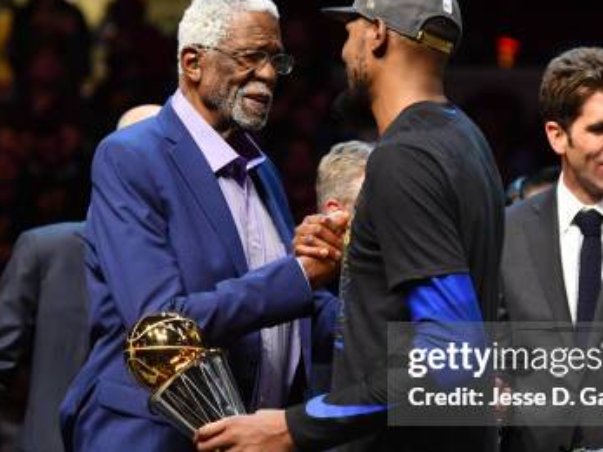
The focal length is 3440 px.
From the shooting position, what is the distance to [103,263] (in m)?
6.92

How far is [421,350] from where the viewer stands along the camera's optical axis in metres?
6.05

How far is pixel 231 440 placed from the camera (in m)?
6.36

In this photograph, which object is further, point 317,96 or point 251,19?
point 317,96

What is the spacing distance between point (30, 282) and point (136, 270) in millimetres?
2538

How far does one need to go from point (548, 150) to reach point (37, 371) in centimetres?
926

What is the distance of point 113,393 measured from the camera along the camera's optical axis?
694 centimetres

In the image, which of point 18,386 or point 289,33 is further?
point 289,33

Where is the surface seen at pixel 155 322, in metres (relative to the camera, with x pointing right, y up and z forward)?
(-0.27, -0.18, 6.44)

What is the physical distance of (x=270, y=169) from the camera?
7512 mm

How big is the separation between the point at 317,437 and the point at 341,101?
70cm

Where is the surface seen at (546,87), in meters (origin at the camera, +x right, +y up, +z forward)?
(0.56, 0.32, 7.85)

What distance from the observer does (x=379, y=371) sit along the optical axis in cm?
615

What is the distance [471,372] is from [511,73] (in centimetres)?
1522

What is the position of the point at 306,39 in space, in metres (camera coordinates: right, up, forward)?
(0.03, 1.11, 20.40)

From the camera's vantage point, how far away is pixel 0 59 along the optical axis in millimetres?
23366

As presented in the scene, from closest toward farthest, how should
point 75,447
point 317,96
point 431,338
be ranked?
point 431,338 → point 75,447 → point 317,96

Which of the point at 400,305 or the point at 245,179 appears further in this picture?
the point at 245,179

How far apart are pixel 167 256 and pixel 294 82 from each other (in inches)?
496

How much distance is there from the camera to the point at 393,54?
645 cm

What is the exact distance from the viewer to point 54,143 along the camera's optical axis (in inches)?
703

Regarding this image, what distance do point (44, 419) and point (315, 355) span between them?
5.58ft

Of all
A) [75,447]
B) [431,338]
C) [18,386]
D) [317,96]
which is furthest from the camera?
[317,96]
